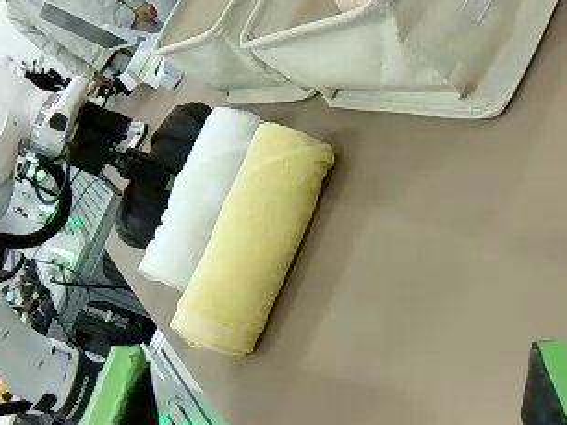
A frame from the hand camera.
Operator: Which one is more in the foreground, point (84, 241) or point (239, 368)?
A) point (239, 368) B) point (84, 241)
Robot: A) point (239, 368)
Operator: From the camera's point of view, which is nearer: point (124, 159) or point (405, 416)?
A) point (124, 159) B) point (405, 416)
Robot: B) point (405, 416)
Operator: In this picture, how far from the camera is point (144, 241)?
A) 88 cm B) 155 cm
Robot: A) 88 cm
